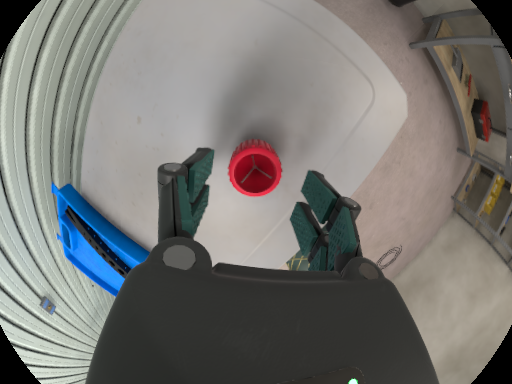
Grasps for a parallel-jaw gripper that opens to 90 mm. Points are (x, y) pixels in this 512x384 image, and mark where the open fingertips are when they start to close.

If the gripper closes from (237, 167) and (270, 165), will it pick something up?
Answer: No

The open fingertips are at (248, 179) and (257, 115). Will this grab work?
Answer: No

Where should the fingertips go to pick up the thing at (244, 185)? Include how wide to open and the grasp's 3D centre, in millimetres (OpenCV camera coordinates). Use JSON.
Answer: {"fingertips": [[220, 165], [286, 161]], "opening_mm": 75, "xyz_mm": [-3, -32, 191]}

